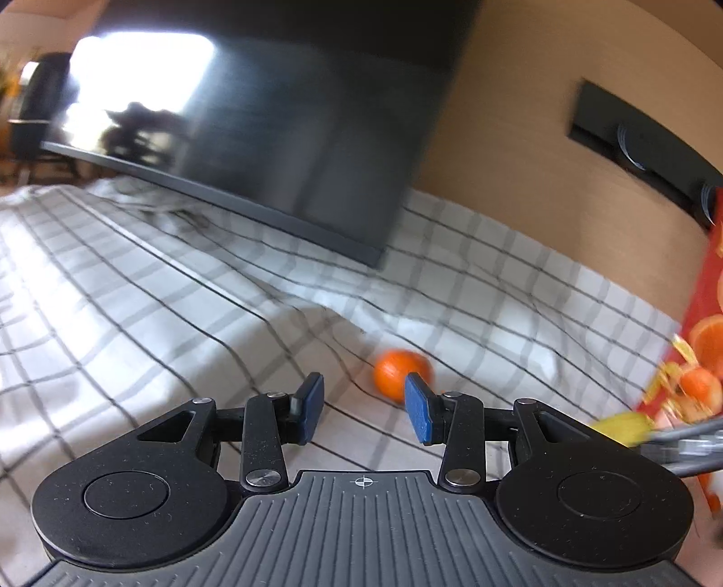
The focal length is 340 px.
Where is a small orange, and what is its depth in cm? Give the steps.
Location: (392, 367)
Edges: (377, 387), (425, 358)
Apparent size = sqrt((425 - 377)**2 + (387 - 358)**2) = 56 px
Actual size ~ 4.5 cm
Depth = focal length * actual size / apparent size = 340 * 4.5 / 56 = 27.3 cm
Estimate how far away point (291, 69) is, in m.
0.27
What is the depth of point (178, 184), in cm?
32.3
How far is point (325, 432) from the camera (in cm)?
20.8
